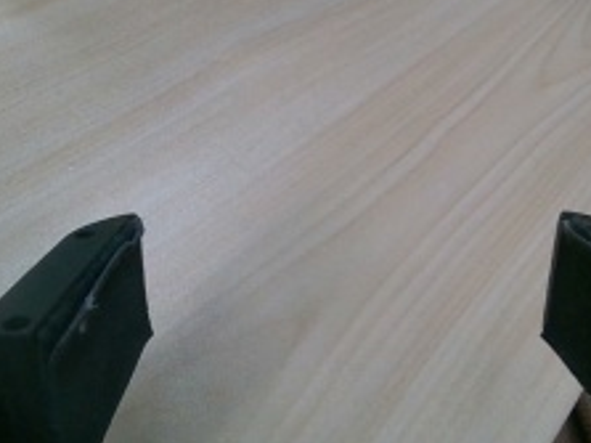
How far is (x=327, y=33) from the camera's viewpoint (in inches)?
7.90

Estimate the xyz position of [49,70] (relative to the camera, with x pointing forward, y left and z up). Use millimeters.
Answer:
(161, 70, 43)

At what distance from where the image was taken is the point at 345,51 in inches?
7.84

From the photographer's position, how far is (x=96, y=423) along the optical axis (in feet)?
0.262

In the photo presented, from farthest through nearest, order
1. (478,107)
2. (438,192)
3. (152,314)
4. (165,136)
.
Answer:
(478,107)
(438,192)
(165,136)
(152,314)

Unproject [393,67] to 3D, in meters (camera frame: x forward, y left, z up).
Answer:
(0.203, -0.035, 0.054)

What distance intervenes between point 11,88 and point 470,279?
0.141m

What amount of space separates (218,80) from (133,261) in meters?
0.098

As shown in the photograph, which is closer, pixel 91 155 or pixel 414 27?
pixel 91 155

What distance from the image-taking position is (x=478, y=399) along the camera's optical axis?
0.513ft

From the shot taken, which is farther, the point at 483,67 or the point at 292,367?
the point at 483,67

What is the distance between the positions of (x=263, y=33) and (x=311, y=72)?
21 millimetres

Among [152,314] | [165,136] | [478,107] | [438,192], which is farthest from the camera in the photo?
[478,107]

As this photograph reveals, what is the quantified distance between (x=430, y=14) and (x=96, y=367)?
19.2cm

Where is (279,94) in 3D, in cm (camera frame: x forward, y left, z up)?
(18.2, 0.5, 4.0)

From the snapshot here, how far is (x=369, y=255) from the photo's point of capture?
166 millimetres

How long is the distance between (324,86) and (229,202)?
0.057 meters

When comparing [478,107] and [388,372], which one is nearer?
[388,372]

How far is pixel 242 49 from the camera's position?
18.6 centimetres

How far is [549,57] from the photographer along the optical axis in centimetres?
23.3

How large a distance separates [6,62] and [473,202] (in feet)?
0.477

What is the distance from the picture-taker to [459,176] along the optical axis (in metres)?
0.190

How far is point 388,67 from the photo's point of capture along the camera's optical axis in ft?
0.662
